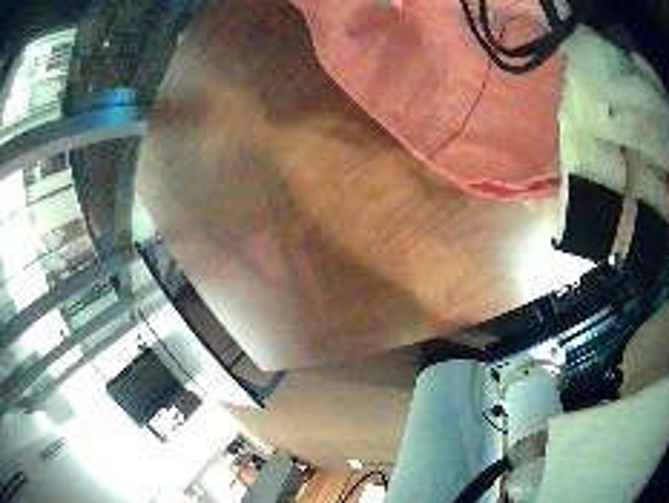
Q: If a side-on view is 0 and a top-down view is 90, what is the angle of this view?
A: 56 deg
